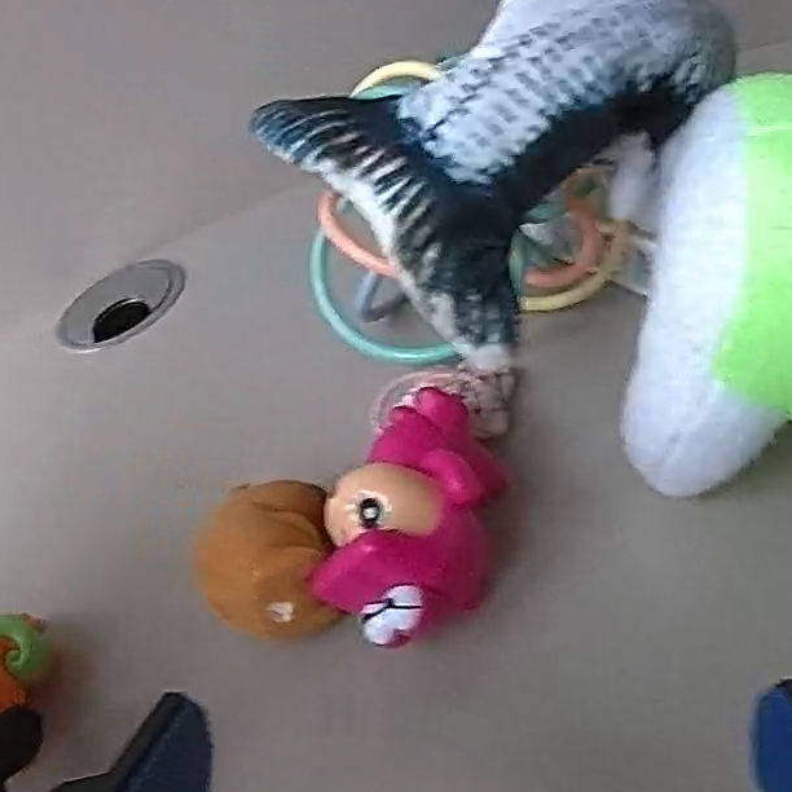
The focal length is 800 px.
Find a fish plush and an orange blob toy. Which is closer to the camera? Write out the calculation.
Fish plush: at (529, 136), depth ≈ 18.7 cm
Orange blob toy: at (258, 563), depth ≈ 21.5 cm
Compare the depths: 18.7 < 21.5
Answer: fish plush
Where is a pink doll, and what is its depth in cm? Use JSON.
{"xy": [407, 524], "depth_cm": 21.2}
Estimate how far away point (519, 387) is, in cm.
30.7
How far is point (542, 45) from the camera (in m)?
0.185
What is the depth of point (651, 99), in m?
0.197
